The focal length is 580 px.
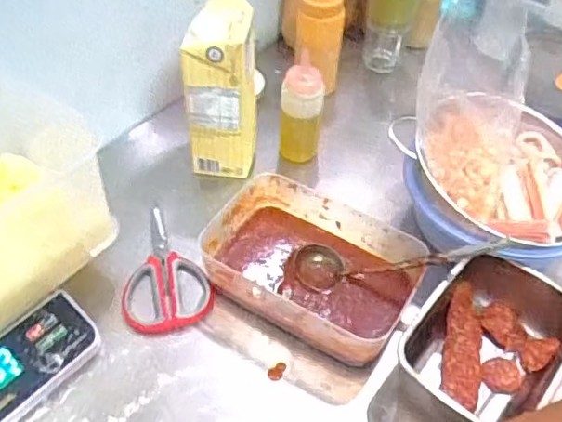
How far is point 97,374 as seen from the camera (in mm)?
564

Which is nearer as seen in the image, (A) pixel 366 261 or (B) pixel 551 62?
(A) pixel 366 261

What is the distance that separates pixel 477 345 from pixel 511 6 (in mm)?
555

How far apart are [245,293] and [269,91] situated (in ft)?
1.287

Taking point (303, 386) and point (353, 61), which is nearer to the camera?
point (303, 386)

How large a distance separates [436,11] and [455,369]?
60.8 cm

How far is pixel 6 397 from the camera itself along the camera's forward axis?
53.0cm

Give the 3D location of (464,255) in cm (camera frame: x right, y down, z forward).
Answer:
(17.9, 4.3, 55.8)

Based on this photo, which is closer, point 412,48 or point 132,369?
point 132,369

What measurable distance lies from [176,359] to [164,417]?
6.1 cm

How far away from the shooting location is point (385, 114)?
0.866 meters

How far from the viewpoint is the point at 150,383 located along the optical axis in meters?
0.560

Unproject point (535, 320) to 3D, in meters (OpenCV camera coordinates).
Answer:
(0.264, 0.113, 0.597)

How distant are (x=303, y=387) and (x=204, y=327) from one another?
0.390ft

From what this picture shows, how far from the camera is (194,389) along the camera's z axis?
0.558 meters

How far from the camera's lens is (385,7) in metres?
0.826

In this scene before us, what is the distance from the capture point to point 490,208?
62.1 cm

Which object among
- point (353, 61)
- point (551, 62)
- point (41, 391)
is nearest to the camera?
point (41, 391)

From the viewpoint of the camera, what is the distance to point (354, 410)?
547mm

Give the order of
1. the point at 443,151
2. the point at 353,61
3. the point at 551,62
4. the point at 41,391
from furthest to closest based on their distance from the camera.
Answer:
the point at 353,61, the point at 551,62, the point at 443,151, the point at 41,391

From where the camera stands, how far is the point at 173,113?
0.879 meters

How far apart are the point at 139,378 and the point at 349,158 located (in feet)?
1.353

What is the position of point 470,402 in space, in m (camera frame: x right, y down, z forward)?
(0.181, 0.183, 0.551)
